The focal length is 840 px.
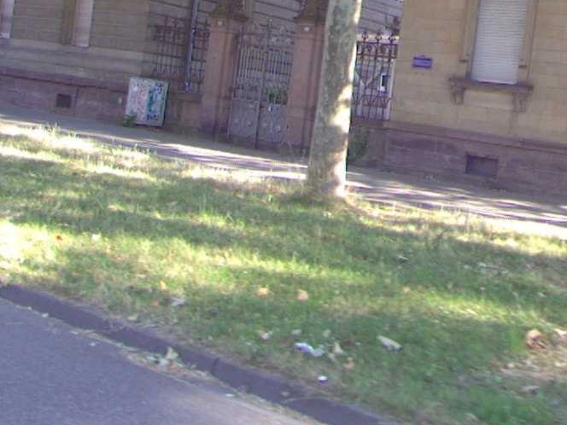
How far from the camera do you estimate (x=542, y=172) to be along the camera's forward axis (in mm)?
13925

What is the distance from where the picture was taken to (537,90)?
13953mm

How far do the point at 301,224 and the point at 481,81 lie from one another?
7.45 m

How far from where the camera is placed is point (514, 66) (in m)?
14.4

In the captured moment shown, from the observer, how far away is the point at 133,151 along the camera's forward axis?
15.3 m

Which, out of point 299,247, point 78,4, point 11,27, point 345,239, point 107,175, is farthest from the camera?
point 11,27

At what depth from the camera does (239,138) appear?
1911cm

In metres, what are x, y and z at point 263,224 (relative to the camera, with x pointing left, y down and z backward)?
(0.17, 0.10, -8.84)

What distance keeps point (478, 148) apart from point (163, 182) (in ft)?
20.6

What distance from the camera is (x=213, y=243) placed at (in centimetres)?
745

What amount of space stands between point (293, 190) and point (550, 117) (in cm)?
570

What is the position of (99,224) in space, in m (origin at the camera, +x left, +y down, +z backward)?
(1.65, 0.08, -8.30)

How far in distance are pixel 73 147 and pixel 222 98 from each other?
17.6 feet

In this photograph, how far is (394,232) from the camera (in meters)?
8.82

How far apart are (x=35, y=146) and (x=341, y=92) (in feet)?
19.6

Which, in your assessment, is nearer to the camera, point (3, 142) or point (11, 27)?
point (3, 142)

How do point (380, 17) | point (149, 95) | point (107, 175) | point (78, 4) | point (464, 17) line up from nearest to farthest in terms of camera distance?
1. point (107, 175)
2. point (464, 17)
3. point (149, 95)
4. point (78, 4)
5. point (380, 17)

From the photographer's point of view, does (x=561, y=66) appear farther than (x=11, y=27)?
No

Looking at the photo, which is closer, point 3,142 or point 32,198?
point 32,198

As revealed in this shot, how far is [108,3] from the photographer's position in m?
21.7

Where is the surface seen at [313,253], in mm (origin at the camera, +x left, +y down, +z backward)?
(-277, 335, -7289)

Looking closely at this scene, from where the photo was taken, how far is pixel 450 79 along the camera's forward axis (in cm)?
1497

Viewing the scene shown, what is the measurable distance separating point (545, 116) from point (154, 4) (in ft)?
35.1
